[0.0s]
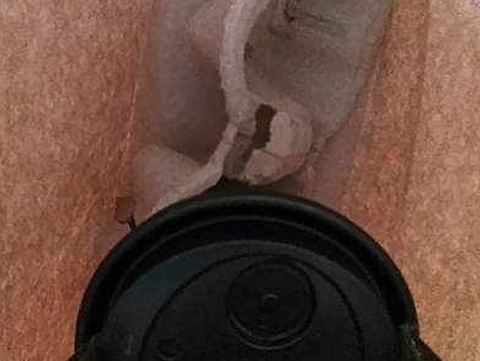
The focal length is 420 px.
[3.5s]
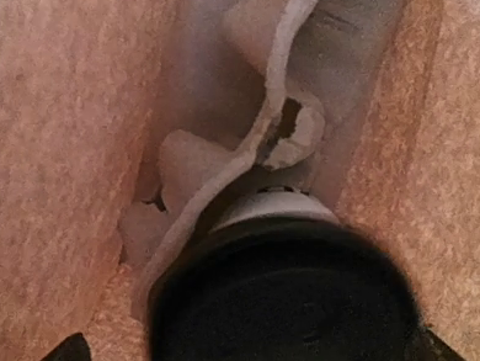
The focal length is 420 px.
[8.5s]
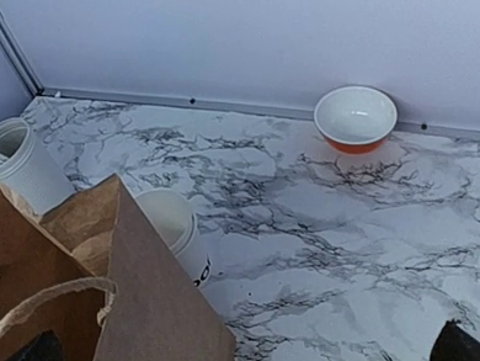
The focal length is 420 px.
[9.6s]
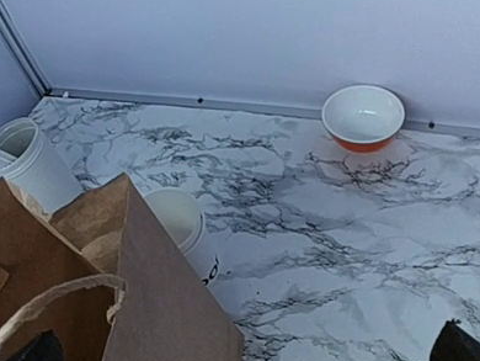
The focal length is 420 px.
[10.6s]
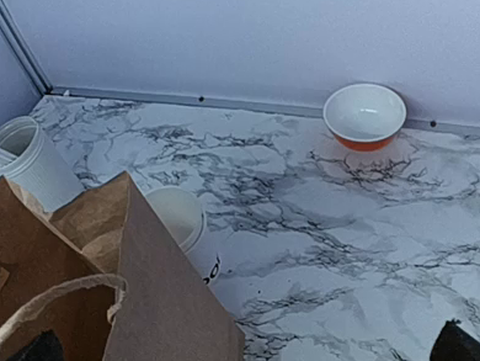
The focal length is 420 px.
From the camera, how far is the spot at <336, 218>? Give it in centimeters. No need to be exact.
54 cm

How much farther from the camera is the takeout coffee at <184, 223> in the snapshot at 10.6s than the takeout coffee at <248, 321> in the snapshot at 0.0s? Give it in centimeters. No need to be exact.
37 cm

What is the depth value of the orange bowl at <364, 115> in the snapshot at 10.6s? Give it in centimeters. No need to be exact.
61 cm

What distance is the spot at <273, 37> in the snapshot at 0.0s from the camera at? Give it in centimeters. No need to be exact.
16 cm

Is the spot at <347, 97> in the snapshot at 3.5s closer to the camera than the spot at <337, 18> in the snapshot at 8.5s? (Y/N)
Y

